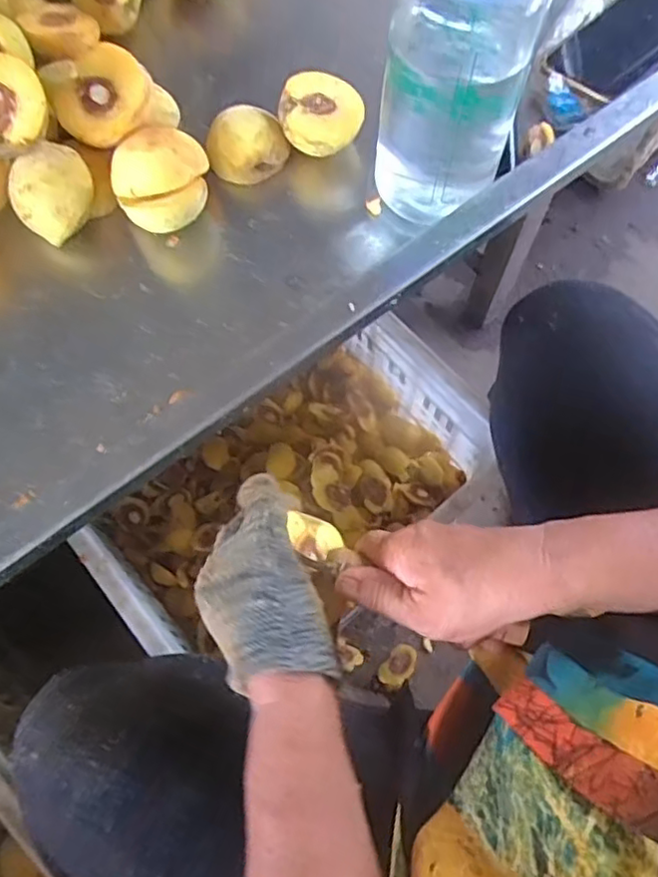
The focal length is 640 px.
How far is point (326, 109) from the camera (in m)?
0.487
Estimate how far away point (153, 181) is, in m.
0.452
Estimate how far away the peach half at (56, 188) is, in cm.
47.9
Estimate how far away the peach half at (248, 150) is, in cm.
50.9
